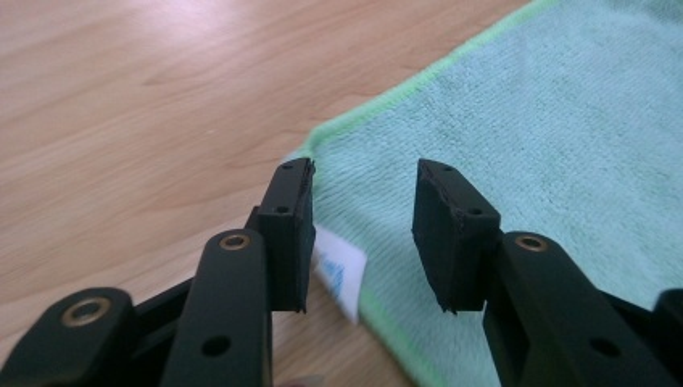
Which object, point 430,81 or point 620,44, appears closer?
point 430,81

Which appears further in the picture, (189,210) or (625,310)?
(189,210)

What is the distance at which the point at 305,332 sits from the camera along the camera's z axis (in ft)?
0.364

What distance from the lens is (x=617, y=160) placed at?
150mm

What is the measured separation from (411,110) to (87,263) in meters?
0.135

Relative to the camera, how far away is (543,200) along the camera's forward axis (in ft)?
0.456

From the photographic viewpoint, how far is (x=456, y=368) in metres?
0.110

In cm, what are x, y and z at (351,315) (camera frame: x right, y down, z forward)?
(0.4, 4.0, 11.3)

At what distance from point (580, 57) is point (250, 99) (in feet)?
0.546

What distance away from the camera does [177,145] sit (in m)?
0.136

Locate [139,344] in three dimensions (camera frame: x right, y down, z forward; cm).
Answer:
(-3.5, 2.7, 6.1)

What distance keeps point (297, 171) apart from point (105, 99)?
0.102m

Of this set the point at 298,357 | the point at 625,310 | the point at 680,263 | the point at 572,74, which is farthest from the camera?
the point at 572,74

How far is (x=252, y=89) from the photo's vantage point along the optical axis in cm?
15.1

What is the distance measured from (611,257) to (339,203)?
0.344 feet

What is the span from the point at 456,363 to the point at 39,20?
0.225 metres

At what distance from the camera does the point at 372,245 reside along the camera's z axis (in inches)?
4.92

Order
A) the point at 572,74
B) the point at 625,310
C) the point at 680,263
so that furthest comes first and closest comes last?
1. the point at 572,74
2. the point at 680,263
3. the point at 625,310

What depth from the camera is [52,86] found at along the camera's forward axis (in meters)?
0.144

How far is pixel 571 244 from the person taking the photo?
0.131 m

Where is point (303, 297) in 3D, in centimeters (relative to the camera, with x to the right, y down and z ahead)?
(-0.9, 2.6, 8.5)

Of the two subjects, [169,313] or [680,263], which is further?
[680,263]

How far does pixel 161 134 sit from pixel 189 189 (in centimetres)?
2.8
